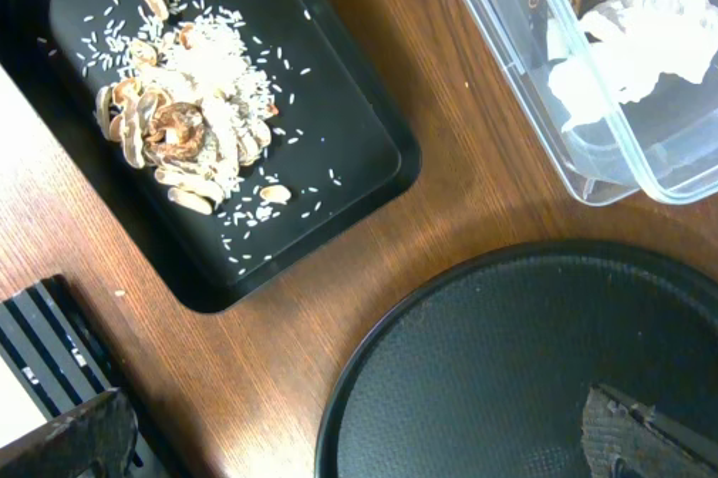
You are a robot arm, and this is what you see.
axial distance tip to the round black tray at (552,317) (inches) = 8.5
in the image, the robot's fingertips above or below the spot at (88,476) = above
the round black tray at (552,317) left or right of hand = right
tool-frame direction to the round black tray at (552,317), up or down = down
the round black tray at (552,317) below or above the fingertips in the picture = above
